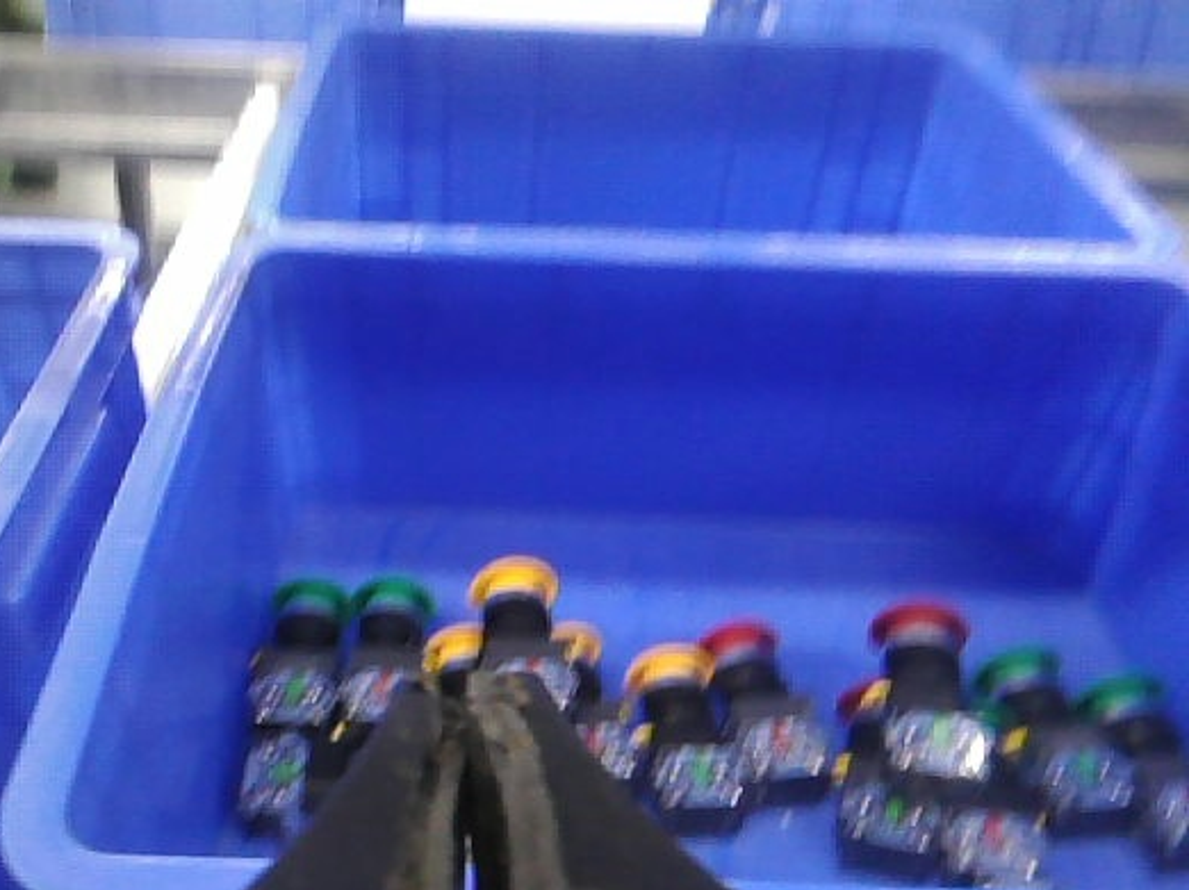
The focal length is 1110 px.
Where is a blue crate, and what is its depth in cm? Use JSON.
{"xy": [463, 130], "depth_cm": 79.3}
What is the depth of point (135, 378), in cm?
48.5
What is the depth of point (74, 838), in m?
0.271
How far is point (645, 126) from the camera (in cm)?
78.5
